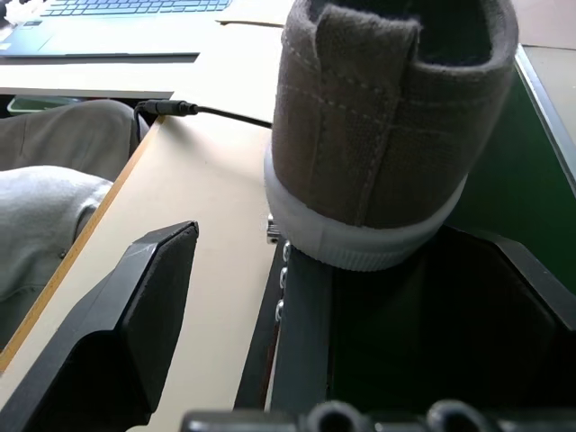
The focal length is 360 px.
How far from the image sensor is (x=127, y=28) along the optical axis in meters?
0.457

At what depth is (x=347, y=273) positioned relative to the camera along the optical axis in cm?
9.5

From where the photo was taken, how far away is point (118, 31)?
45.5 cm

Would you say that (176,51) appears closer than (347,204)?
No

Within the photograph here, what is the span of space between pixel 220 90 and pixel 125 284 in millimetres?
231

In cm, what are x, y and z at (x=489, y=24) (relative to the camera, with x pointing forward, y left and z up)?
(6.2, -3.6, 3.4)

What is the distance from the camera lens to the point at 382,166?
0.198 feet

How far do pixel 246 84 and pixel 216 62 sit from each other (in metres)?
0.044

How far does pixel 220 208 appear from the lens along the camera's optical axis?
0.679 feet

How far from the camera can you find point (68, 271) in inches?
7.47

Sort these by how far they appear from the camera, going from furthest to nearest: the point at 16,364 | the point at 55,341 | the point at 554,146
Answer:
the point at 16,364, the point at 554,146, the point at 55,341

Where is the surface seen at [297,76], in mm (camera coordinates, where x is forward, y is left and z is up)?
(57, -1, 23)

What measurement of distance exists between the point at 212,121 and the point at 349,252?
20.1 centimetres

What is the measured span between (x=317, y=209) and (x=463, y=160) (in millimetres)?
29

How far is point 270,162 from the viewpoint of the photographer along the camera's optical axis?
0.267ft

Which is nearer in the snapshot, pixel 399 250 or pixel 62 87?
pixel 399 250

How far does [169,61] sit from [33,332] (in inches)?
13.56

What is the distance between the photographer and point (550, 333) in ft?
0.190

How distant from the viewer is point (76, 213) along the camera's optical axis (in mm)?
273

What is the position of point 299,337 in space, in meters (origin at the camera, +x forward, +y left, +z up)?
(0.077, -0.002, -0.026)

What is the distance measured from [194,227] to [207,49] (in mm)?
257

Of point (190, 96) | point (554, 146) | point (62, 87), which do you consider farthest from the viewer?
point (62, 87)
